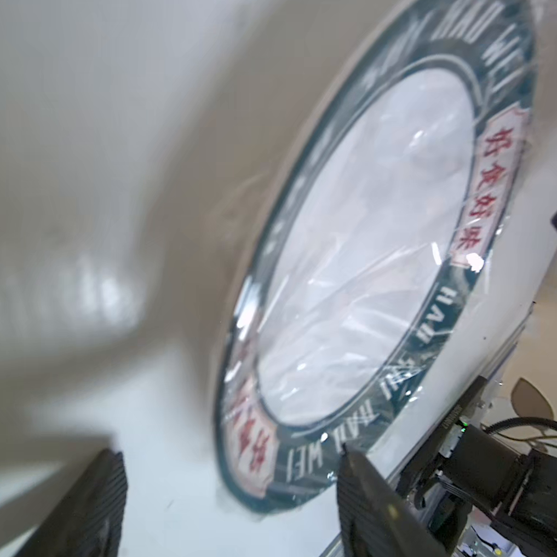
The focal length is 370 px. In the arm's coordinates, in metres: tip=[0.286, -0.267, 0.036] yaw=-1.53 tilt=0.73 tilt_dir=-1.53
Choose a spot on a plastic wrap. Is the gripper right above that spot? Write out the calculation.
Plastic wrap: at (382, 225)
Where the gripper would land: (186, 417)
Offset right in the picture ~ 0.075 m
Offset up in the picture ~ 0.041 m
Picture right, in the arm's axes = (cos(yaw), sin(yaw)) = (cos(-1.53), sin(-1.53)) = (0.041, -0.999)
Picture up, in the arm's axes = (-sin(yaw), cos(yaw)) = (0.999, 0.041)
Move = offset right * picture right + offset up * picture up = 0.075 * (0.041, -0.999) + 0.041 * (0.999, 0.041) = (0.044, -0.073) m
Target = tip + move = (0.286, -0.267) + (0.044, -0.073) = (0.330, -0.340) m
Distance to move = sqrt(0.044**2 + (-0.073)**2) = 0.085 m
Lined up (within 0.02 m)? 0.085 >= 0.02, so no
